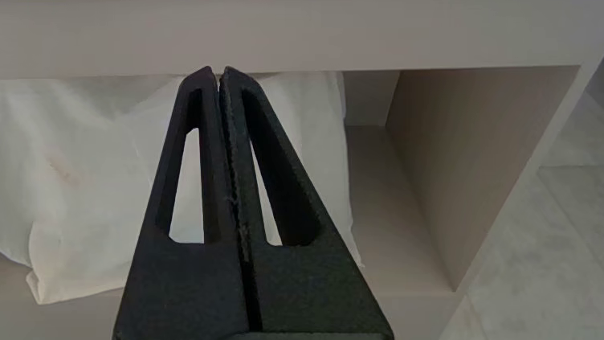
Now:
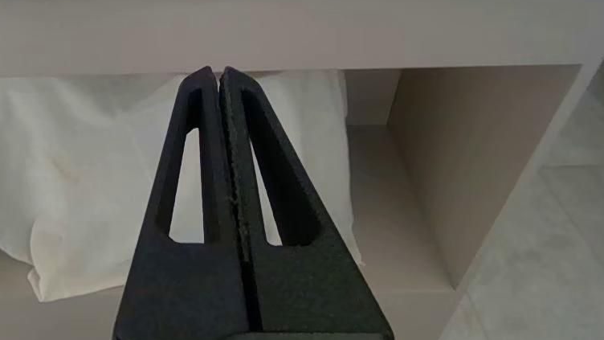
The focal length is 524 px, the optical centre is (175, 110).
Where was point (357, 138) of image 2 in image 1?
[356, 139]
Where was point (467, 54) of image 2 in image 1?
[466, 55]
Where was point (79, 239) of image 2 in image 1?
[77, 242]
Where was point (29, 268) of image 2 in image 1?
[27, 270]
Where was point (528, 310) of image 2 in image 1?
[528, 311]
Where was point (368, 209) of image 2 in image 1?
[367, 210]
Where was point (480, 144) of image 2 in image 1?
[479, 145]
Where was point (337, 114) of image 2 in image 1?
[336, 115]
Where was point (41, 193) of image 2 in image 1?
[39, 195]
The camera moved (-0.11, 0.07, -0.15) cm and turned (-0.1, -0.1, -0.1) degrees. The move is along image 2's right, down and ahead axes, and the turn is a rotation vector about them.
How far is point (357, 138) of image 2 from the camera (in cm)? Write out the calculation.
In image 1: (356, 139)
Lens distortion: small
Corrected for the turn = (356, 139) rotated by (0.1, 0.1, 0.1) degrees = (357, 138)
Shift in x = 357 − 357 = 0 px, too small to triangulate
Depth by eye ≈ 93.1 cm
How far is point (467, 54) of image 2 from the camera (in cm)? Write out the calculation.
In image 1: (466, 55)
Lens distortion: small
Corrected for the turn = (466, 55) rotated by (0.1, 0.1, 0.1) degrees = (467, 55)
Shift in y = 55 − 54 = 1 px, too small to triangulate
Depth by eye ≈ 45.9 cm
